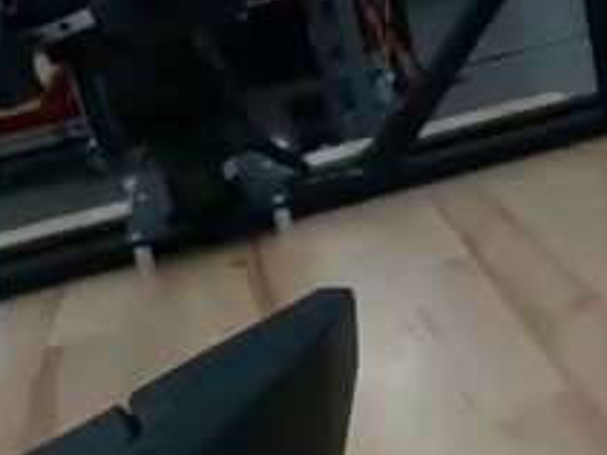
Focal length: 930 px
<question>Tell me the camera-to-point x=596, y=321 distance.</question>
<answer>about 19.5 inches</answer>
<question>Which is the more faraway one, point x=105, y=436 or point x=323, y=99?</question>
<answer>point x=323, y=99</answer>
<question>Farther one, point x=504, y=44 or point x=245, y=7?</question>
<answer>point x=504, y=44</answer>
